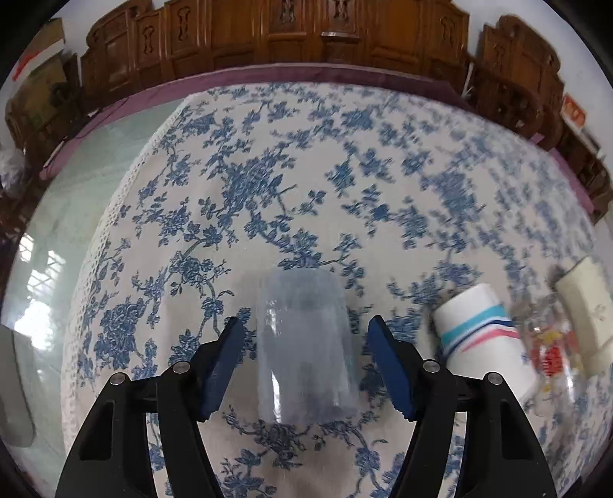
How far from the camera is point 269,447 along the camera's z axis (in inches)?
4.86

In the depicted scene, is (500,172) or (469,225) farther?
(500,172)

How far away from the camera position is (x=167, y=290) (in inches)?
6.91

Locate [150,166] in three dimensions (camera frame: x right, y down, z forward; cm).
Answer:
(-21.2, -12.8, 25.1)

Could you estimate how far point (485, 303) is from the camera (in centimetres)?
11.8

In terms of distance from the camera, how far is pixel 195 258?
7.46 inches

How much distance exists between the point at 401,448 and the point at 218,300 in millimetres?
182

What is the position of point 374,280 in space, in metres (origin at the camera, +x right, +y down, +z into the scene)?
(0.054, 0.016, 0.182)

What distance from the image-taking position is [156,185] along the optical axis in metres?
0.23

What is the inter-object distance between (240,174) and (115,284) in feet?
0.58

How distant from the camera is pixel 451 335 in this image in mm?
129

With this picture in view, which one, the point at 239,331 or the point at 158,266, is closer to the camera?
the point at 239,331

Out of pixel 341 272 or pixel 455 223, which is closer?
pixel 341 272

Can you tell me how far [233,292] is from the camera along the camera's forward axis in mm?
176

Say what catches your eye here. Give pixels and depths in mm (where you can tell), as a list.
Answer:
- blue-flowered tablecloth [268, 192]: 222 mm
- clear plastic cup [307, 345]

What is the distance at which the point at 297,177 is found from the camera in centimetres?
23.2

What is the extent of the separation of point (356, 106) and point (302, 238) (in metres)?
0.27

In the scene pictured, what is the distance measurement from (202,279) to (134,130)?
0.40m
